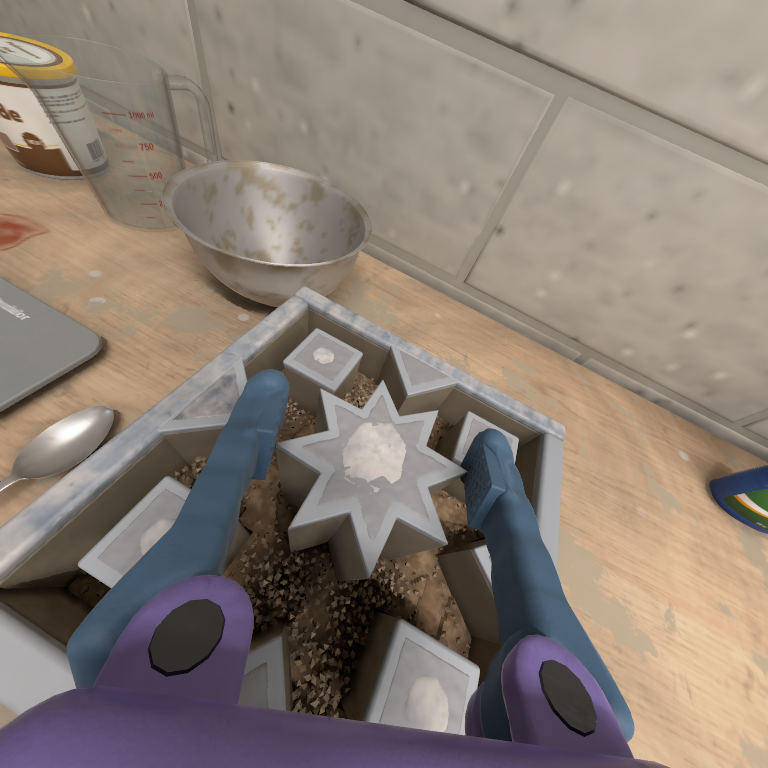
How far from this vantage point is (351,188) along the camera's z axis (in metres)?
0.41

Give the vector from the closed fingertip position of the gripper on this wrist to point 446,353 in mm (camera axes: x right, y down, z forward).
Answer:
(85, -61, 245)

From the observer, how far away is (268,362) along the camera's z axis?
207 millimetres

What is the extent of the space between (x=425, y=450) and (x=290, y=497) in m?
0.10

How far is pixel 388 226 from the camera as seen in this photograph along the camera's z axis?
1.406 ft

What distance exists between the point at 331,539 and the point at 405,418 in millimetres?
86

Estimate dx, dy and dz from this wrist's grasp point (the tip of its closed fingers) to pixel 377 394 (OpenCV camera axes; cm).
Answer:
(-0.1, -1.5, 0.6)

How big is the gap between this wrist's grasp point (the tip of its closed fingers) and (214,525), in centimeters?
8.2

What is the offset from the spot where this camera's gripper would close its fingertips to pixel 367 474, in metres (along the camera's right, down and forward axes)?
(-0.005, 0.017, -0.019)

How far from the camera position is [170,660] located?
0.04 metres

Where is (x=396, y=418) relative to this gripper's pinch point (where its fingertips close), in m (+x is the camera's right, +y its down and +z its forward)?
(0.008, -0.004, 0.001)

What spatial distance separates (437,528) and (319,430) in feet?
0.24

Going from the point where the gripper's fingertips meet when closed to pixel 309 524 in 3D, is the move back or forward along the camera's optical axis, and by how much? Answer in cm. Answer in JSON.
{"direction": "back", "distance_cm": 3.0}

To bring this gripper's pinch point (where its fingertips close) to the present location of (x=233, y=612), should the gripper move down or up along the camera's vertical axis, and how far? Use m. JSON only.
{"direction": "down", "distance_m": 0.017}

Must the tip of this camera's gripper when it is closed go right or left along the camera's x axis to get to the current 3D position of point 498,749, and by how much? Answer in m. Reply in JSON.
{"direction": "right", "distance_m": 0.016}

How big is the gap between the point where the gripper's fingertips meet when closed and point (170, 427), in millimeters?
107

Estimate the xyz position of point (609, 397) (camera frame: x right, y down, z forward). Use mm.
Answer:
(328, 20, 413)

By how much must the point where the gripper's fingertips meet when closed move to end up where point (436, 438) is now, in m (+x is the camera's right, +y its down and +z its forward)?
(0.045, 0.025, 0.101)

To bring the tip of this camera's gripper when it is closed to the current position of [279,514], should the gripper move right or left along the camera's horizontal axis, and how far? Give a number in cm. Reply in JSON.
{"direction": "left", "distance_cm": 6.3}

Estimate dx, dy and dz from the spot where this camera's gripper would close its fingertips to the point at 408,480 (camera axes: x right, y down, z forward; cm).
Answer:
(1.2, 2.0, -1.5)
